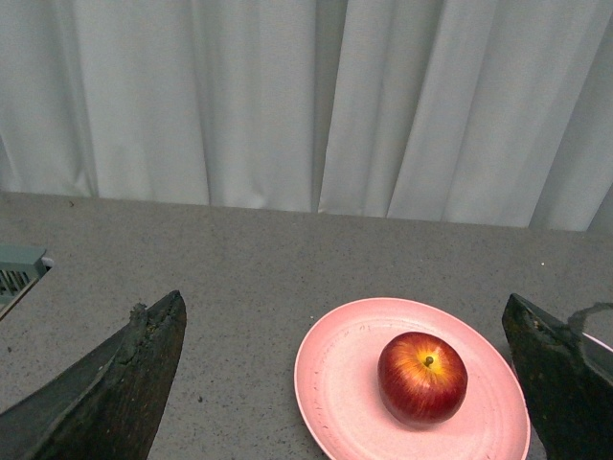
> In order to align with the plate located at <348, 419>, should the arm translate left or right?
Right!
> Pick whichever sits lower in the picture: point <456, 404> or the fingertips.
Point <456, 404>.
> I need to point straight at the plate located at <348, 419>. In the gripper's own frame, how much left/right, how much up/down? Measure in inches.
Right by 1.2 inches, down by 10.5 inches.
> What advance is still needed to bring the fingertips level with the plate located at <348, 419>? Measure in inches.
Approx. 5.9 inches.
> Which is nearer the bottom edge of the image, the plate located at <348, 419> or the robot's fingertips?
The plate located at <348, 419>.
